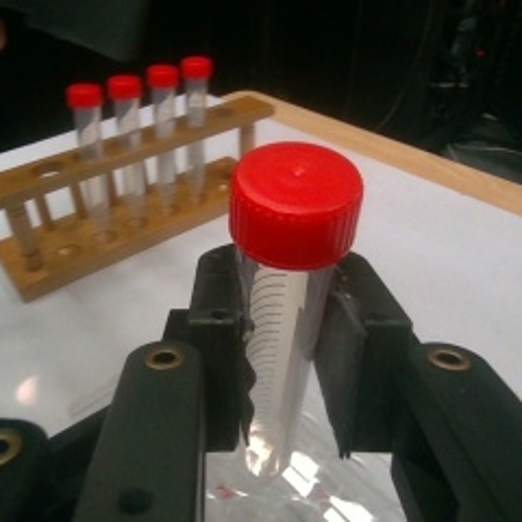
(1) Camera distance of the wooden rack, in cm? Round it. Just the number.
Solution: 36
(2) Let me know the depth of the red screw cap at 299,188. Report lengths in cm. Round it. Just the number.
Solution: 6
